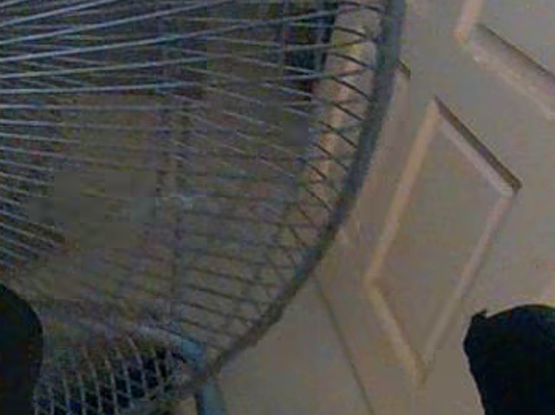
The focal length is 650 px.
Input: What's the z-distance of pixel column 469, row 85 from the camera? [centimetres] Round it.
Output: Around 85 centimetres.
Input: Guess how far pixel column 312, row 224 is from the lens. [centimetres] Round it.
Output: Estimated at 26 centimetres.
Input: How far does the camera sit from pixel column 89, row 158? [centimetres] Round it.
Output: About 23 centimetres.
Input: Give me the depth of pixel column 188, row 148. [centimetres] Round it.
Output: 24 centimetres or so.
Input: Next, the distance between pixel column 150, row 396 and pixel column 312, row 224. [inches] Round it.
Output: ~5 inches
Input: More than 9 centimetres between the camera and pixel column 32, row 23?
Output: yes
